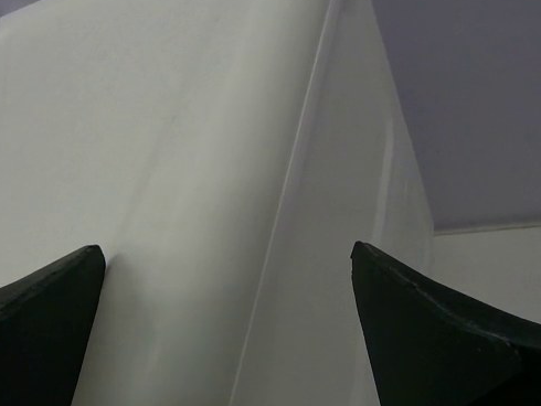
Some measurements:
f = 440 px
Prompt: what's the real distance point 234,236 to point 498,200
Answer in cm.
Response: 48.6 centimeters

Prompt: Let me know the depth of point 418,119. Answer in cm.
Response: 45.7 centimeters

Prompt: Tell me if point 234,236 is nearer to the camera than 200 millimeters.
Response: Yes

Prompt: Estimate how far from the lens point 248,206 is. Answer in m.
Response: 0.139 meters

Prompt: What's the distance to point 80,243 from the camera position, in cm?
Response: 15.0 centimeters

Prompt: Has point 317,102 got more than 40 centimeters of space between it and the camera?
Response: No

